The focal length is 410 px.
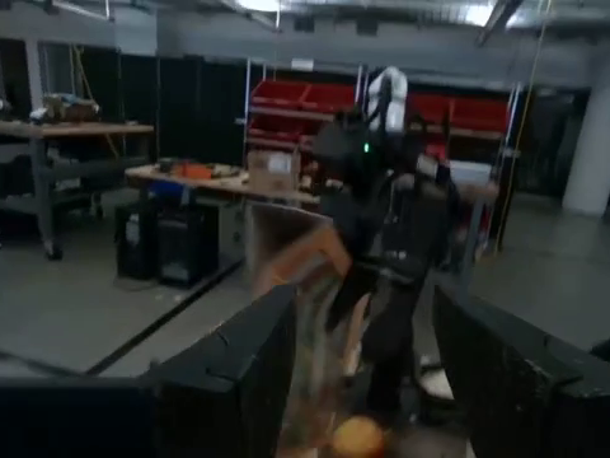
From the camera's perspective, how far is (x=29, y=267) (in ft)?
10.28

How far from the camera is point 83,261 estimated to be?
329.5 cm

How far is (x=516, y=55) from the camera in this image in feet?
14.80

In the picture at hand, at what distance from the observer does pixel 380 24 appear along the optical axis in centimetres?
456.9

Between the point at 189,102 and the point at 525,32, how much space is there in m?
3.78

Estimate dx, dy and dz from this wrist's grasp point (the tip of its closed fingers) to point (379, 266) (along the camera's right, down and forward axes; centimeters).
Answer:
(6.5, 2.1, 34.3)

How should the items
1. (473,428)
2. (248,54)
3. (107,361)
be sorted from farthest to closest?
(248,54), (107,361), (473,428)

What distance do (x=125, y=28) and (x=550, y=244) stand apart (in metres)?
5.42

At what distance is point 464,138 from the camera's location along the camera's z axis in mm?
3823

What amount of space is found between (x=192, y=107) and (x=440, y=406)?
4147mm

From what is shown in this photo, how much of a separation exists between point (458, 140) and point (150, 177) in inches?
107.45

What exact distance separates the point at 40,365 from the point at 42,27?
13.246 feet

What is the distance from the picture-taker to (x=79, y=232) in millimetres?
3884

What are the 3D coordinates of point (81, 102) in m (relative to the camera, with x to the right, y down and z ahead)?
(-1.915, -1.091, 3.685)

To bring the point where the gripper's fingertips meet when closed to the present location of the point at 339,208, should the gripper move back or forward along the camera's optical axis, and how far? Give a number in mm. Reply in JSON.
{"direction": "forward", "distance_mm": 349}

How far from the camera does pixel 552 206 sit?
5.12 metres

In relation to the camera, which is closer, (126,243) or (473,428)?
(473,428)

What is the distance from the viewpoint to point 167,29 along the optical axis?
15.426 ft

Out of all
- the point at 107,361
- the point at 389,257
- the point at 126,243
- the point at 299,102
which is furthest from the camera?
the point at 299,102

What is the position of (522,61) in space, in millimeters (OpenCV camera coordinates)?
(2494, -1914, 4518)

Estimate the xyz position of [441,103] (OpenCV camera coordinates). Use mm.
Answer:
(1296, -1185, 3812)

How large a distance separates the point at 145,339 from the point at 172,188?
136.7 cm

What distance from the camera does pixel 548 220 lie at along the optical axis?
5.22 m

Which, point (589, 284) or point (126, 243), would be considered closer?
point (126, 243)

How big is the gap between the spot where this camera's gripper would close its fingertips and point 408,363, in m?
0.64

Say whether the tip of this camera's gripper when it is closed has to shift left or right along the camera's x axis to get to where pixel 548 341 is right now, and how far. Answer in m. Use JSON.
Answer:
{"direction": "right", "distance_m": 0.025}

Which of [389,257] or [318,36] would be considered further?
[318,36]
